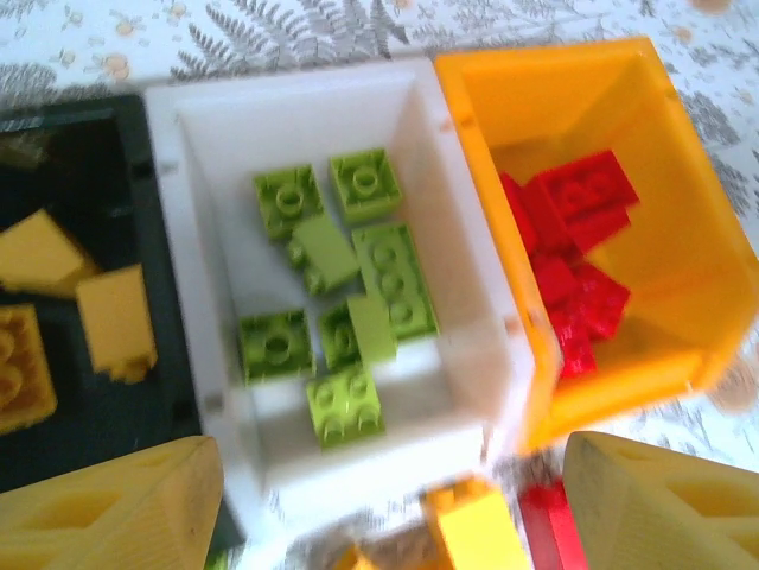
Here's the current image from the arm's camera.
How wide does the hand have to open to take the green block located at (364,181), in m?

0.031

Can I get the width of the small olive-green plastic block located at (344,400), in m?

0.031

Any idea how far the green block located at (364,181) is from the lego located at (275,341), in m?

0.095

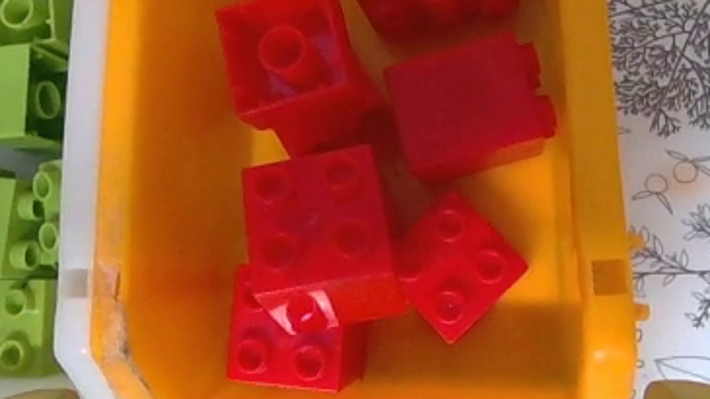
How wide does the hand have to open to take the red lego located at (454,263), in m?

0.031

